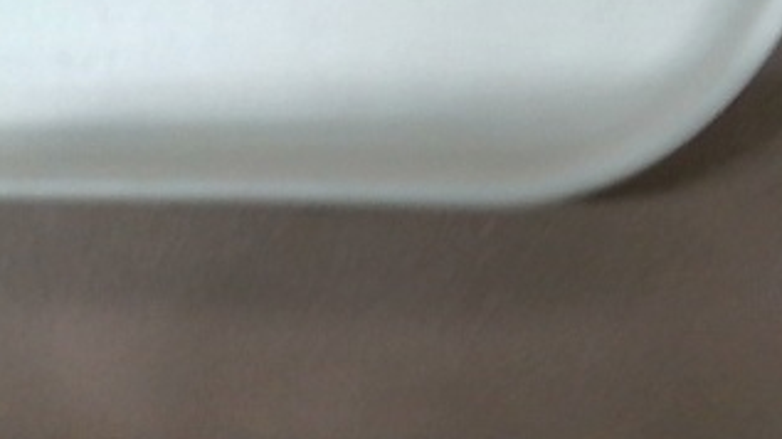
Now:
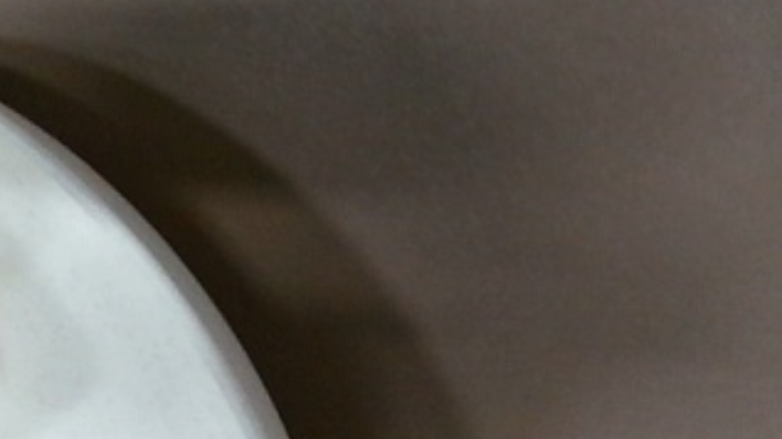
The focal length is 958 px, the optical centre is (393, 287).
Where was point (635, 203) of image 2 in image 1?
out of view
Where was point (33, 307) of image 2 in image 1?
out of view
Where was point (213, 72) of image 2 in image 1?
out of view
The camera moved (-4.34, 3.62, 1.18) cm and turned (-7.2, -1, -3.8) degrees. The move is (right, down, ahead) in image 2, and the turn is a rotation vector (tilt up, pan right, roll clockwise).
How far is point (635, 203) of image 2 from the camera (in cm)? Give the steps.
Same point in image 1: out of view, so can't triangulate
Estimated depth ≈ 13.7 cm
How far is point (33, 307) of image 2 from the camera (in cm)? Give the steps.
Same point in image 1: out of view, so can't triangulate
Estimated depth ≈ 17.4 cm
